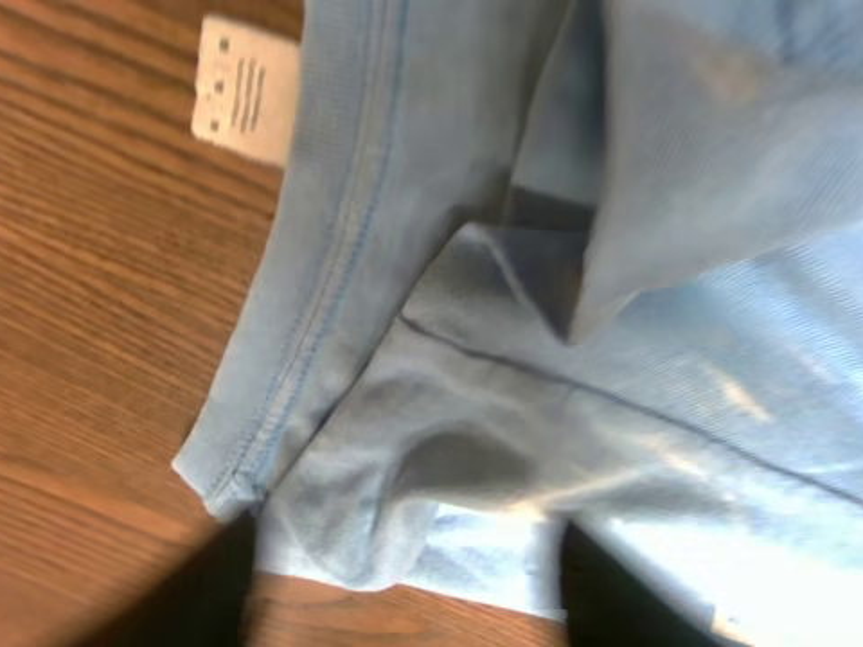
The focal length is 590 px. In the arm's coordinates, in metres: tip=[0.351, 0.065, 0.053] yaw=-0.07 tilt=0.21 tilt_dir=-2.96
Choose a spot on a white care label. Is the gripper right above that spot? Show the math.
White care label: at (249, 60)
Spot straight below the gripper: (456, 350)
Offset right in the picture ≈ -0.047 m
Offset up in the picture ≈ 0.065 m
Picture right, in the arm's axes = (cos(yaw), sin(yaw)) = (cos(-0.07), sin(-0.07)) = (0.998, -0.070)
Picture up, in the arm's axes = (-sin(yaw), cos(yaw)) = (0.070, 0.998)
Move = offset right × picture right + offset up × picture up = -0.047 × (0.998, -0.070) + 0.065 × (0.070, 0.998) = (-0.042, 0.068) m
Goal = tip + move = (0.351, 0.065) + (-0.042, 0.068) = (0.309, 0.133) m
Length of the move = √((-0.042)² + 0.068²) = 0.080 m
Lined up (within 0.02 m)? 0.080 ≥ 0.02, so no
